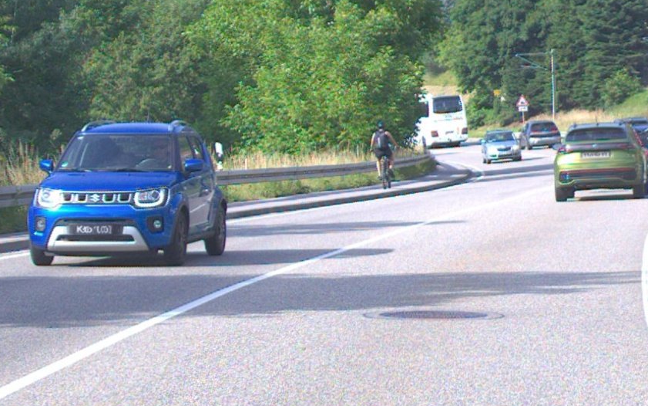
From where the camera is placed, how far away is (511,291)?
22.1 metres

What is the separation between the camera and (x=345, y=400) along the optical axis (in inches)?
548

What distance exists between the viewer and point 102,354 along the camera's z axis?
53.7 feet

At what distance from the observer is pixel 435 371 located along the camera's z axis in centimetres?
1558

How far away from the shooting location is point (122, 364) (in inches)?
626

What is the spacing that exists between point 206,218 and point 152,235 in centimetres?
64

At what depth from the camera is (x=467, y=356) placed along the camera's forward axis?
16394mm

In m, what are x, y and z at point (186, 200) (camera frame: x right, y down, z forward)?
(-1.52, -0.03, 29.50)

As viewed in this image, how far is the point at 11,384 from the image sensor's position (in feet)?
48.1

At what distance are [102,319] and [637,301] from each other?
4.54m

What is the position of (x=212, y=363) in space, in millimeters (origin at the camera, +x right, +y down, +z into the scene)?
(-678, 967, 16046)

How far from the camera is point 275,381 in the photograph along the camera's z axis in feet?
48.9

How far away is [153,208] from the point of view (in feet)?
95.7

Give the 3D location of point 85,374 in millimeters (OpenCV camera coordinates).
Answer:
(-1374, 982, 15325)
